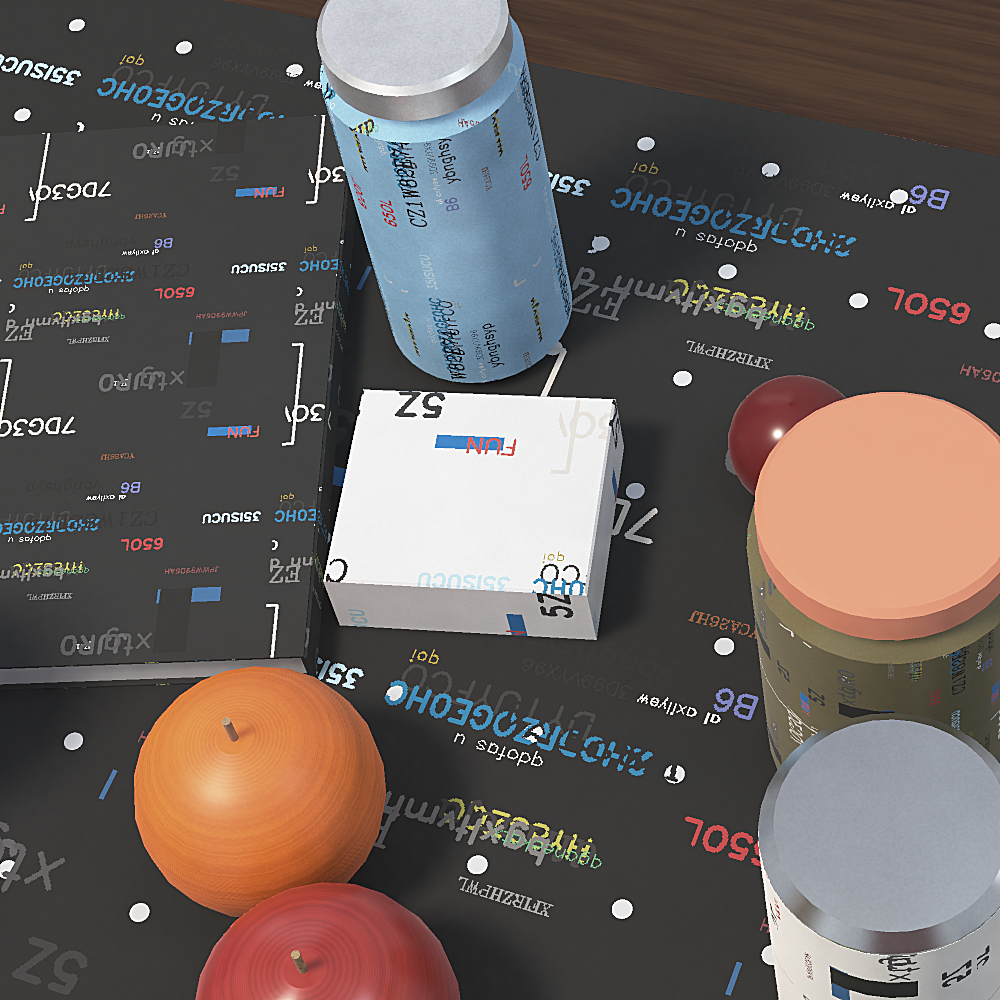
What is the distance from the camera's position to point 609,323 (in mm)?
894

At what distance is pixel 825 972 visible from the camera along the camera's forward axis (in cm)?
65.5

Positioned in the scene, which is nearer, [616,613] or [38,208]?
[616,613]

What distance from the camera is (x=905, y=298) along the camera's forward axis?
2.894 feet

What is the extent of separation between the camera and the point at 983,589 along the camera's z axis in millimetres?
668

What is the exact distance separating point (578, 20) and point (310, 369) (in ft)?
3.757

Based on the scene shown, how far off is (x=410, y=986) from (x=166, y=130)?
373 mm

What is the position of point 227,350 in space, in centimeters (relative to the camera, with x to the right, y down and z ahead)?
(-9.3, -5.1, 89.1)

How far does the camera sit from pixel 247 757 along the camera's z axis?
74.3 centimetres

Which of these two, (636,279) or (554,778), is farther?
(636,279)

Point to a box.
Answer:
(477, 514)

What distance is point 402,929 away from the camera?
2.358ft

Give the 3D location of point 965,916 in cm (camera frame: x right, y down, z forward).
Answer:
(11.3, 10.1, 63.1)

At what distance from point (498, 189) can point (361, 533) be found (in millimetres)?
117

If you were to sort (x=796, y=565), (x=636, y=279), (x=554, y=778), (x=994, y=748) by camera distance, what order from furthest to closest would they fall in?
1. (x=636, y=279)
2. (x=554, y=778)
3. (x=994, y=748)
4. (x=796, y=565)

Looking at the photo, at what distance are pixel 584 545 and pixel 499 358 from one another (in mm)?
89

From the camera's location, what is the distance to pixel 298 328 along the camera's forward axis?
892 millimetres

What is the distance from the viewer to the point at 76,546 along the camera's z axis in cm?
85.5
